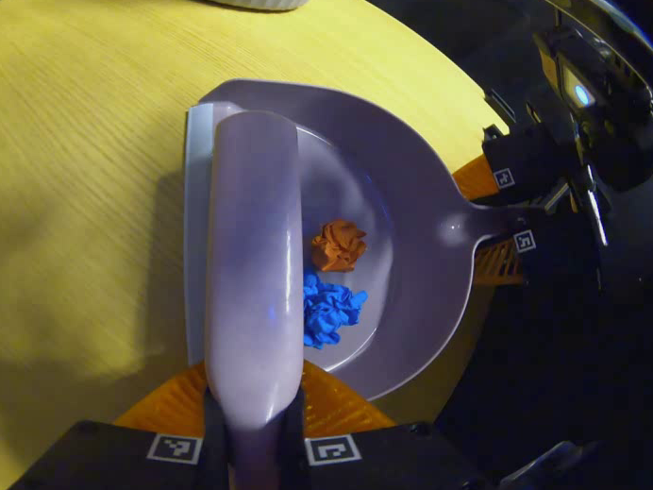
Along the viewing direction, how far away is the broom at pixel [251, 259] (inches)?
4.3 inches

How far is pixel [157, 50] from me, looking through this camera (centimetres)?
16.2 centimetres

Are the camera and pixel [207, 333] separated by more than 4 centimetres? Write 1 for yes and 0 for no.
1

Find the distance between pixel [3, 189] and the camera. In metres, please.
0.097 metres

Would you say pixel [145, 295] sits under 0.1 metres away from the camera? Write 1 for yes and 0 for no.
0

